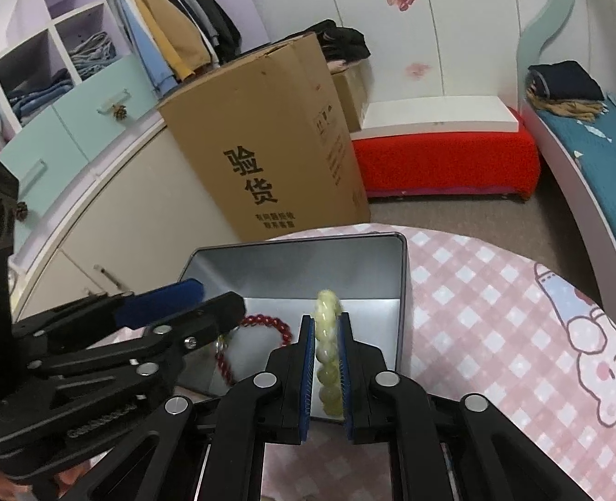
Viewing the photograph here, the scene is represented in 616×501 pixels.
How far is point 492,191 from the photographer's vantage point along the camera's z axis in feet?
3.366

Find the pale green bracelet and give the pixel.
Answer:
(328, 352)

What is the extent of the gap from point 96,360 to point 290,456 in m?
0.129

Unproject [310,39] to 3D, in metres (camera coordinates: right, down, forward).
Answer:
(-0.001, -0.650, 0.703)

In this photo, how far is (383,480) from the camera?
0.116 m

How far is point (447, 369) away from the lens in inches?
5.77

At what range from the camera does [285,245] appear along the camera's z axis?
6.55 inches

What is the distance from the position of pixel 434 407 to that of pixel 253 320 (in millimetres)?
170

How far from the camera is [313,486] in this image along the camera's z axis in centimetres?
12.5

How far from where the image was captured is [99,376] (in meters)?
0.065

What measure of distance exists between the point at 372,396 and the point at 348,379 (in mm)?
10

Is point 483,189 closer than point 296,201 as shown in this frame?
No

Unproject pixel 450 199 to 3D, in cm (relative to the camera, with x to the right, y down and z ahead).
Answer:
(65.5, -24.2, 118.7)

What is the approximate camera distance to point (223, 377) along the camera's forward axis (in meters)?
0.193

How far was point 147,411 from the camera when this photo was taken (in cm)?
6.9

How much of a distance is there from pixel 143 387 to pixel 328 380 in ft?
0.265

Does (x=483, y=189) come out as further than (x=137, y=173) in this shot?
Yes

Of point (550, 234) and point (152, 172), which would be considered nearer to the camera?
point (152, 172)
